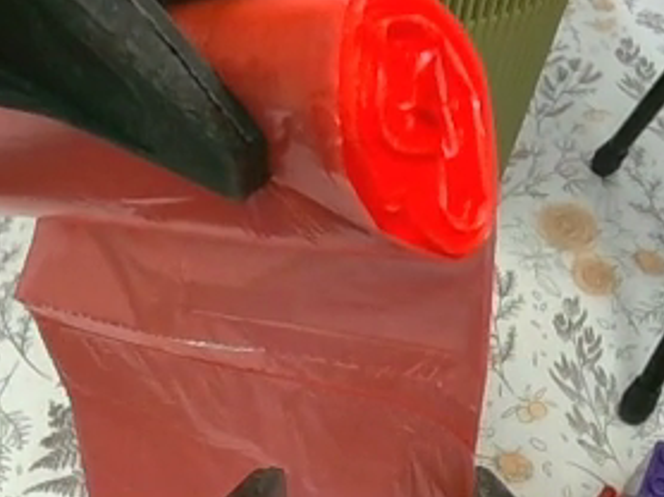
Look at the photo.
(1) What's the z-distance of the point at (10, 445) from the camera? Report lengths in centimetres.
Solution: ~47.8 cm
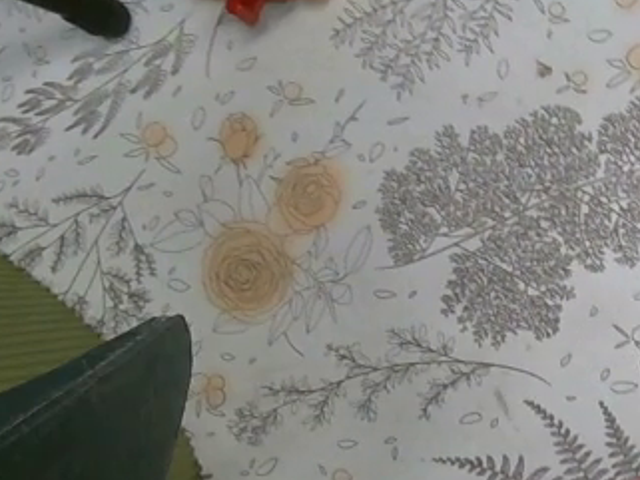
(2) What's the z-distance of the point at (302, 36) from the camera? Report lengths in centimetres.
Solution: ~32.6 cm
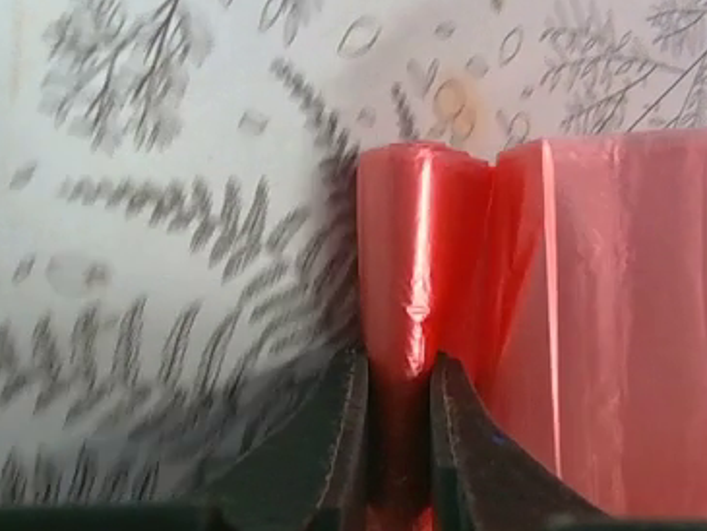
(3) What's the z-distance of the point at (556, 202) from the camera? Report lengths in centimetres.
Solution: ~15.2 cm
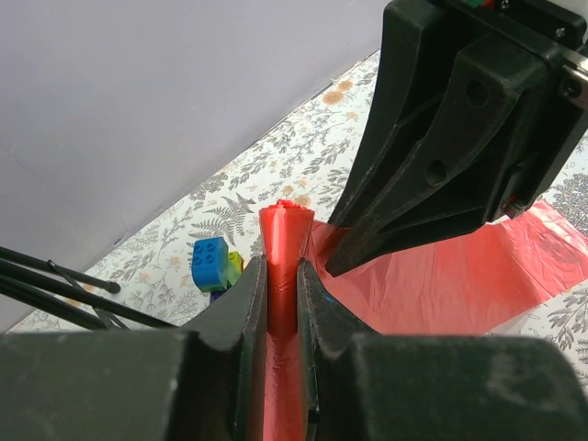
(4) What's the z-distance of the point at (555, 218) from the camera? Report lengths in centimetres.
Solution: ~48.5 cm
